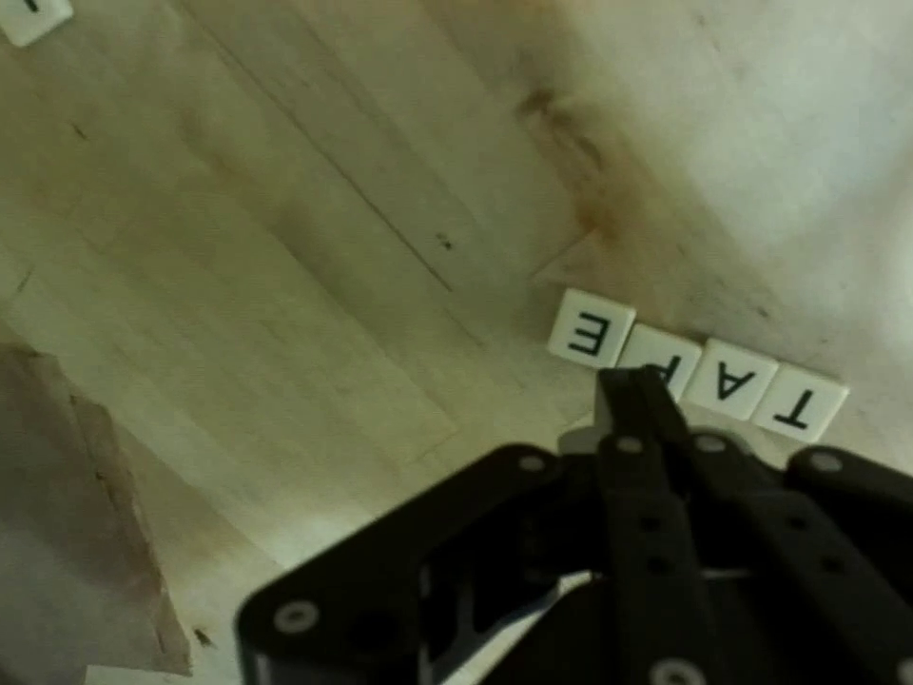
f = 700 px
Query: Is the partly hidden tile seen at (804, 398) more than 2 inches wide, edge to edge?
Options: No | Yes
Result: No
